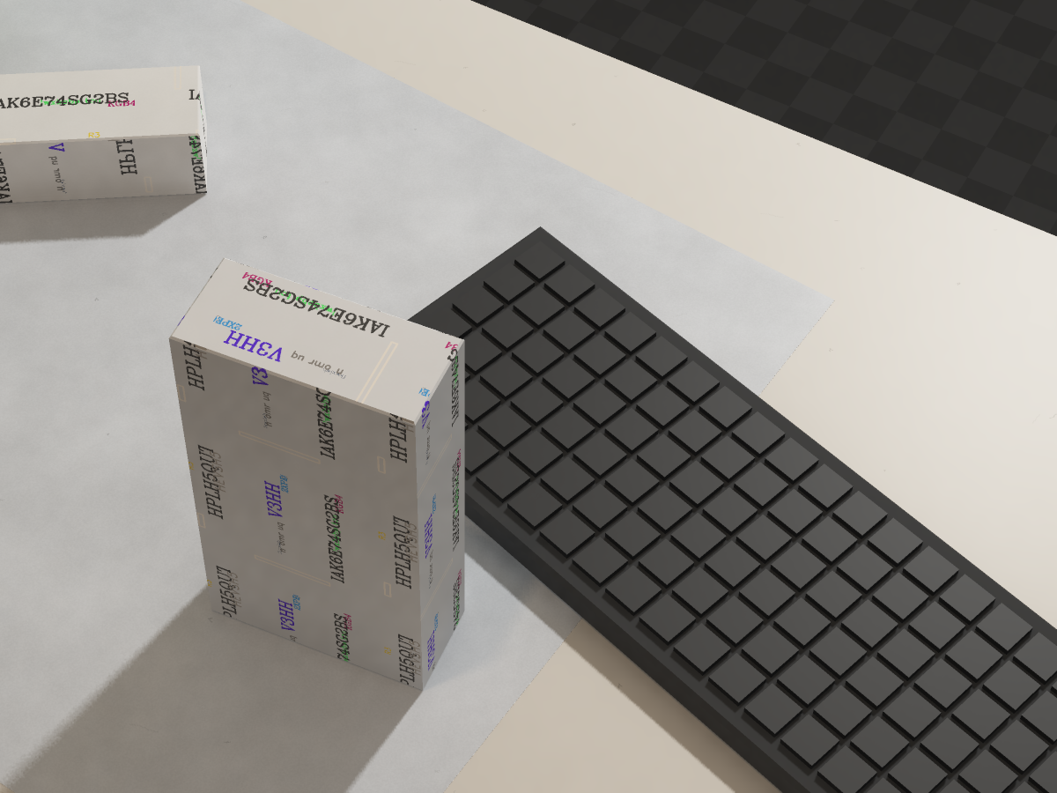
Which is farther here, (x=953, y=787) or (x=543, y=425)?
(x=543, y=425)

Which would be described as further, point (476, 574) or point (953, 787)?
point (476, 574)

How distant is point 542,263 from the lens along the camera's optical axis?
1.039 meters

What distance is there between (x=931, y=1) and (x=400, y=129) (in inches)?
53.22

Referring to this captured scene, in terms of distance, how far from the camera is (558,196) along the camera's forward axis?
3.567ft

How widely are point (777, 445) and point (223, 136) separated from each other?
1.035ft

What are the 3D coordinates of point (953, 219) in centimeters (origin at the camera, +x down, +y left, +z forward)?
(-8.2, -19.8, 108.4)

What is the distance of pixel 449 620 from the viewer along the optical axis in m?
0.924

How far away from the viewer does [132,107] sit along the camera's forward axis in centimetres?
106.3

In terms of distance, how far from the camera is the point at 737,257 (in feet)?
3.498

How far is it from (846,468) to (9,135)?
0.404 meters

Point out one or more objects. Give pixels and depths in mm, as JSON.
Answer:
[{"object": "keyboard", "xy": [736, 548], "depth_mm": 945}]

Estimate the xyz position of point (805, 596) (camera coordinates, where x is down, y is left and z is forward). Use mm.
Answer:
(81, -112, 935)

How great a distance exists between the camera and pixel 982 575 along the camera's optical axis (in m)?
0.943

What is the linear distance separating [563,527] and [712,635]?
7.8cm

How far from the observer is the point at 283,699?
91.7 centimetres

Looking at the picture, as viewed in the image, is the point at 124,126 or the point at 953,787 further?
the point at 124,126

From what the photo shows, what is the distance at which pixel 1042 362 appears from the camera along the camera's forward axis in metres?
1.032
